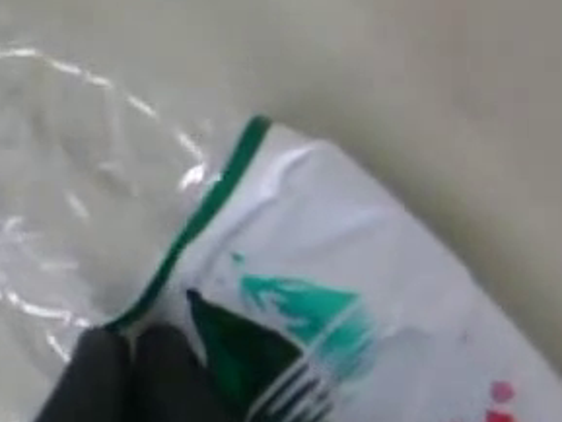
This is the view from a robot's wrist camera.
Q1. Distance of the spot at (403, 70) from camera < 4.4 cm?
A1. No

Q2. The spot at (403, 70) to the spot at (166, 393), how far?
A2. Approximately 4.0 cm

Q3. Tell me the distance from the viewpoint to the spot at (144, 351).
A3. Approximately 10.8 cm

